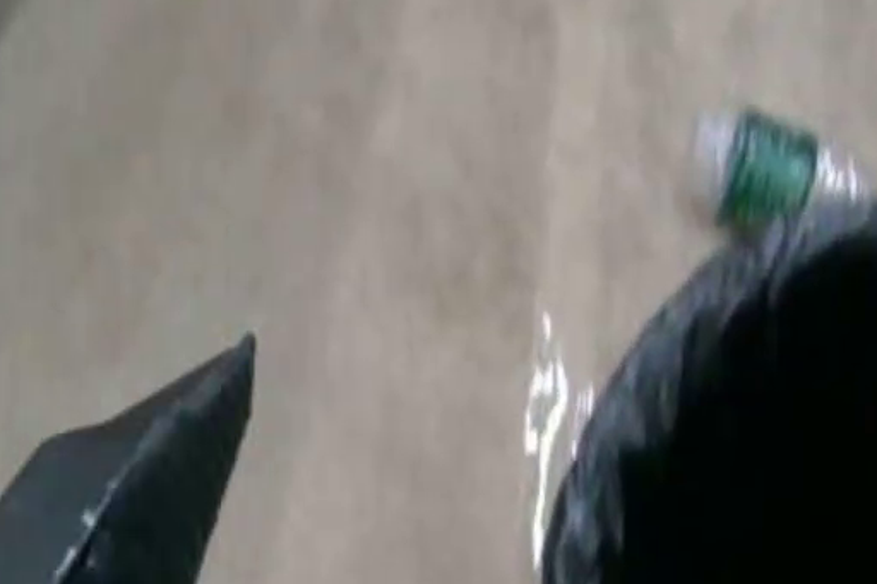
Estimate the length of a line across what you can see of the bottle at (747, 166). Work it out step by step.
Actual size ≈ 9.8 cm
Edge pixels: (695, 181), (825, 144)
Apparent size = sqrt((825 - 695)^2 + (181 - 144)^2) = 135 px
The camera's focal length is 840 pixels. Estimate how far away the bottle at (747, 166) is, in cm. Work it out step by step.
Distance = focal length * actual size / apparent size = 840 * 9.8 / 135 = 61.0 cm
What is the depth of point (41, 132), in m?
0.620
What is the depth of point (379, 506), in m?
0.513
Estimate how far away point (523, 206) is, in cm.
63.1
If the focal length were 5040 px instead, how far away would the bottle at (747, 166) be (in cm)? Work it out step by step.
Distance = focal length * actual size / apparent size = 5040 * 9.8 / 135 = 365.9 cm
